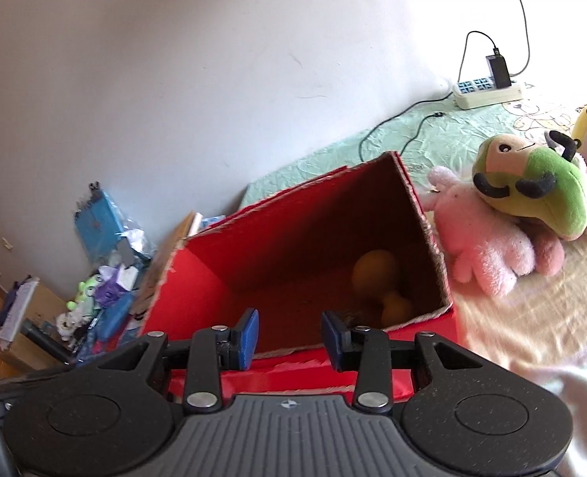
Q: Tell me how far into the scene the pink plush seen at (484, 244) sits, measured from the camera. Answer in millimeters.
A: Roughly 231 mm from the viewpoint.
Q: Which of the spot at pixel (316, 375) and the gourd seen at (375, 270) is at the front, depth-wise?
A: That's the spot at pixel (316, 375).
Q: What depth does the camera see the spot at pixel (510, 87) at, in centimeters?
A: Roughly 40.6 cm from the viewpoint.
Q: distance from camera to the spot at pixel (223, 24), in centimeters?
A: 51.2 cm from the camera.
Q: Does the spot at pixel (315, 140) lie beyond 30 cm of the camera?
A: Yes
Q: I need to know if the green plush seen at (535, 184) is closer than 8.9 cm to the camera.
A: No
